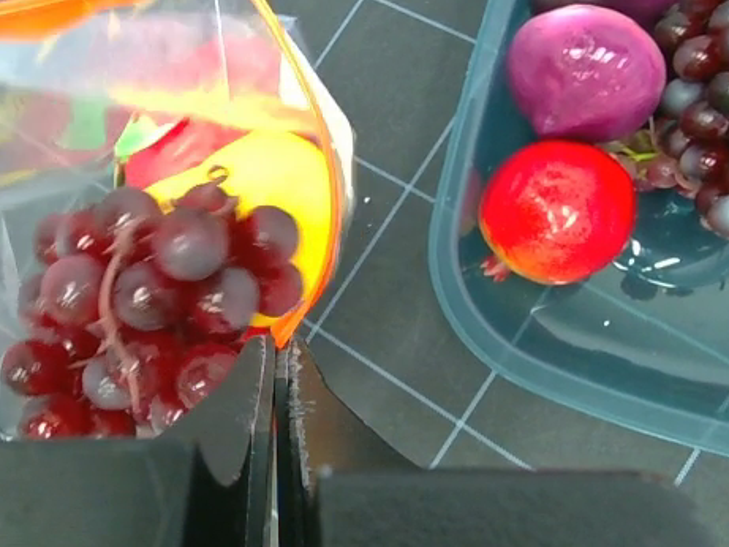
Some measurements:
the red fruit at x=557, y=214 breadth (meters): 0.076
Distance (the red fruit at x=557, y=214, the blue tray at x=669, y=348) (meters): 0.115
